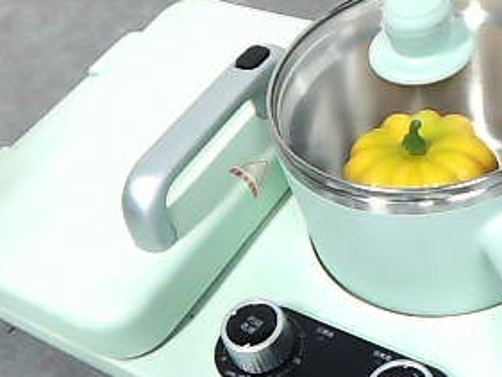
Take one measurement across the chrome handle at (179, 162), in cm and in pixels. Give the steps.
Actual size ≈ 12.9 cm
Endpoints: (132, 236), (255, 45)
Size in the image = √((255 − 132)² + (236 − 45)²) = 227 px
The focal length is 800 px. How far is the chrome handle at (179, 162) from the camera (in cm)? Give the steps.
Distance from the camera = focal length × actual size / size in the image = 800 × 12.9 / 227 = 45.5 cm
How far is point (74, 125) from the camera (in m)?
0.495
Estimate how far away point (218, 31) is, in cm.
53.1
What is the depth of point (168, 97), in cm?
49.6
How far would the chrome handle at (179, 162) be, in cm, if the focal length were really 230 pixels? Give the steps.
Distance from the camera = focal length × actual size / size in the image = 230 × 12.9 / 227 = 13.1 cm
